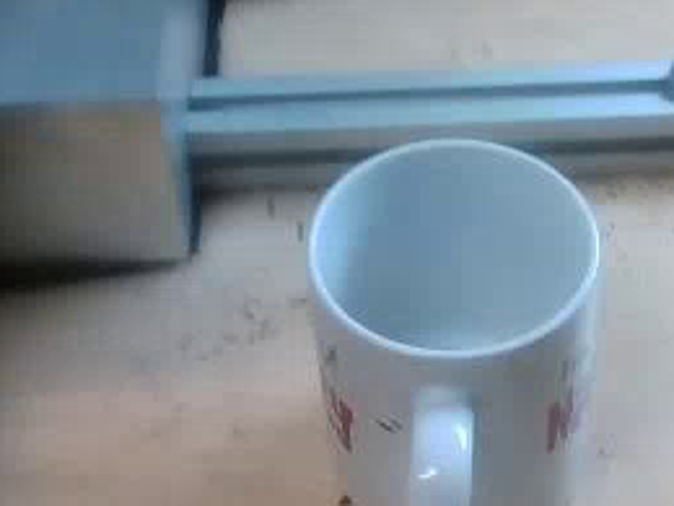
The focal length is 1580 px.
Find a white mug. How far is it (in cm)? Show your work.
Location: (457, 253)
Opposite edges: (322, 385), (589, 385)
Span in pixels = 589 - 322 = 267 px
Real span ≈ 7.5 cm
Distance from the camera = focal length × real span / span in pixels = 1580 × 7.5 / 267 = 44.4 cm
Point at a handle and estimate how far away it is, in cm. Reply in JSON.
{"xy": [444, 426], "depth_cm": 40.7}
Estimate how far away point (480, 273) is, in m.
0.48
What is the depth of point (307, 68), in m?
0.63
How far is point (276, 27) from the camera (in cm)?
64.7
